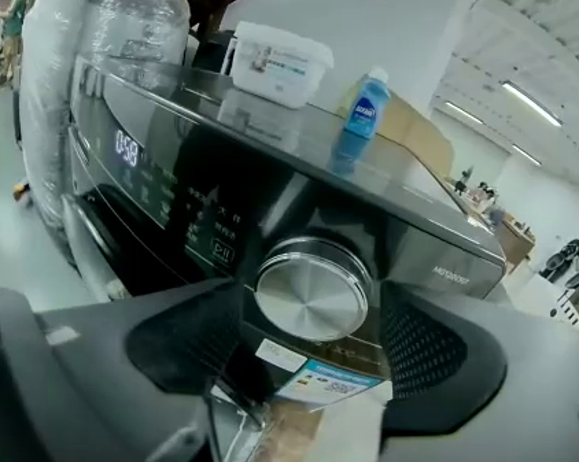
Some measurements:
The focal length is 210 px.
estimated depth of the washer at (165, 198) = 14cm
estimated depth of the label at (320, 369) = 17cm
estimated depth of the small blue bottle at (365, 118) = 27cm
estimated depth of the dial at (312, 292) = 10cm
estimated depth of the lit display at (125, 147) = 14cm
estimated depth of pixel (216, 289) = 8cm
